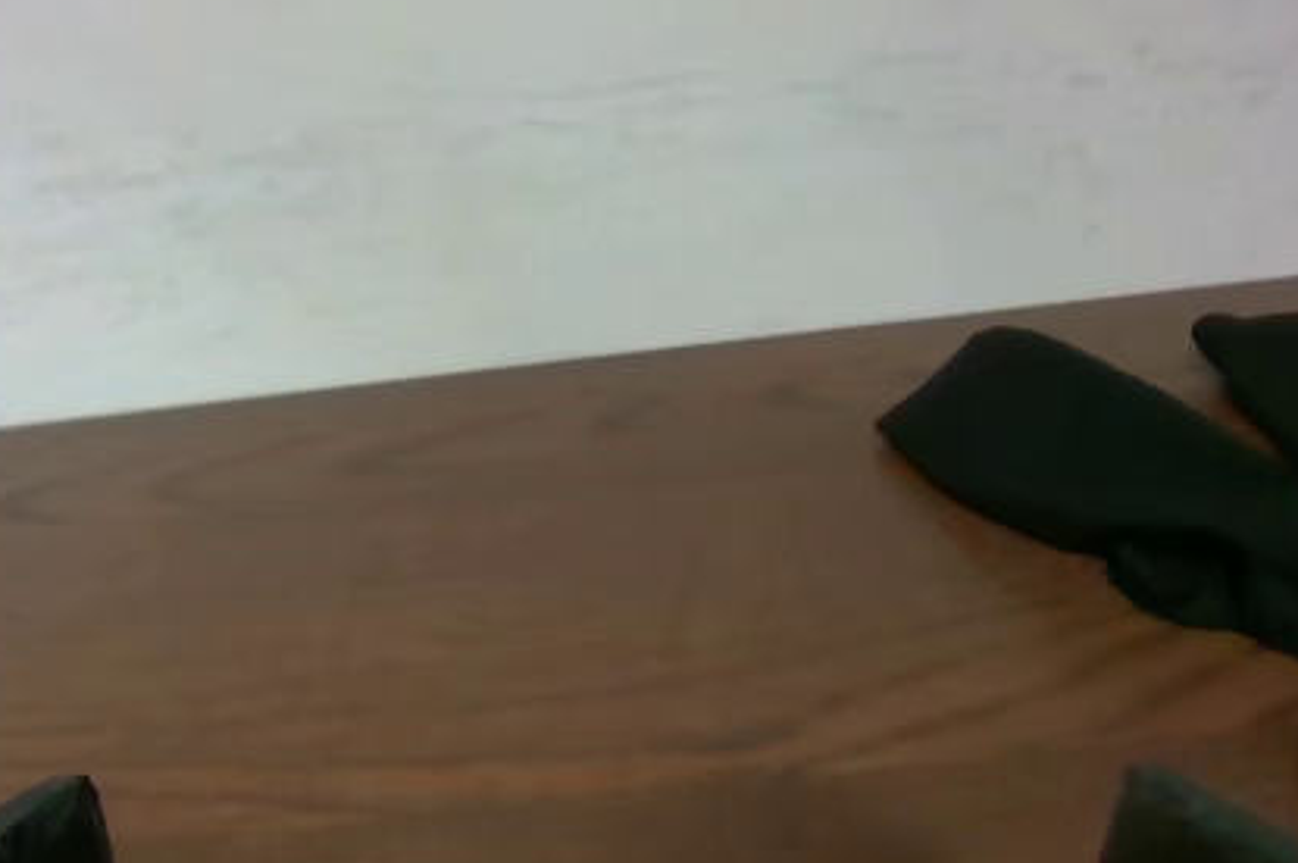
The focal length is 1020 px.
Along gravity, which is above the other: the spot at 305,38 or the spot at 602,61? The spot at 305,38
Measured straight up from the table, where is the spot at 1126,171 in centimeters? 7.7 cm
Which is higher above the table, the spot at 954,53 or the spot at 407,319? The spot at 954,53
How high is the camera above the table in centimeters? 24.8 cm
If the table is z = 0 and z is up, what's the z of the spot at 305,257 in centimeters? 8.2 cm
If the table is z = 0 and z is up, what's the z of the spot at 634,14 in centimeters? 18.6 cm
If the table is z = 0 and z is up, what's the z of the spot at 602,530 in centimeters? 0.0 cm
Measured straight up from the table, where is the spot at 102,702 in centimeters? 0.0 cm
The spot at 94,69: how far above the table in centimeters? 19.3 cm
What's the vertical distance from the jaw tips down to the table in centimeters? 17.0 cm
